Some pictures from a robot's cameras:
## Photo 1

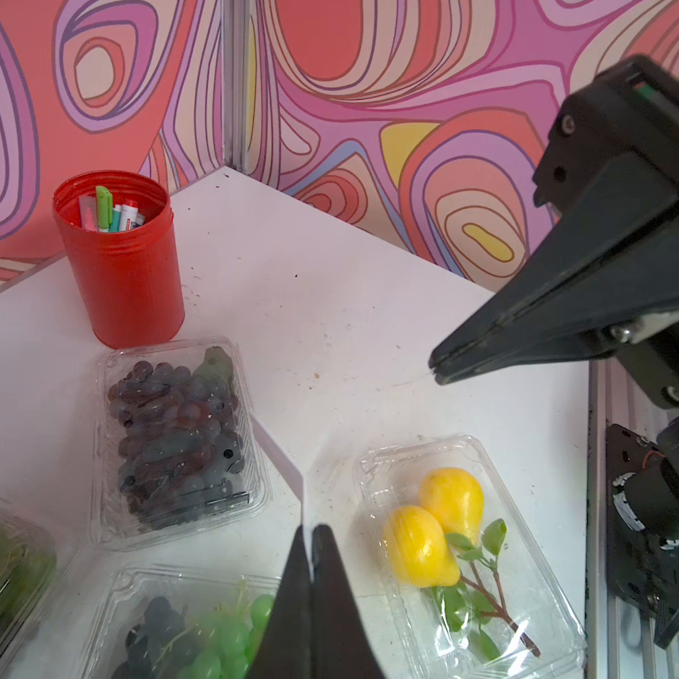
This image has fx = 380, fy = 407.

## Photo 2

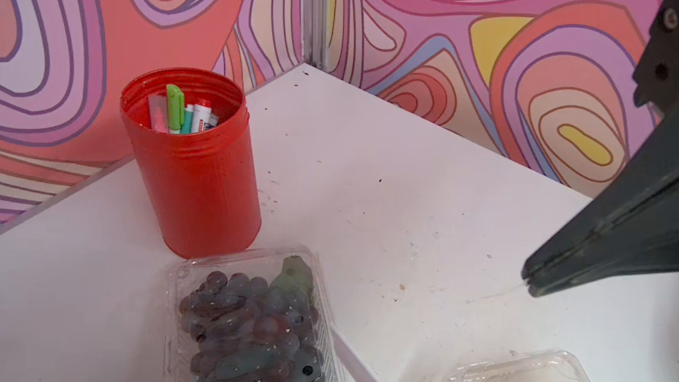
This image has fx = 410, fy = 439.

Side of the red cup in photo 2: left.
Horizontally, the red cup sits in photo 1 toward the left.
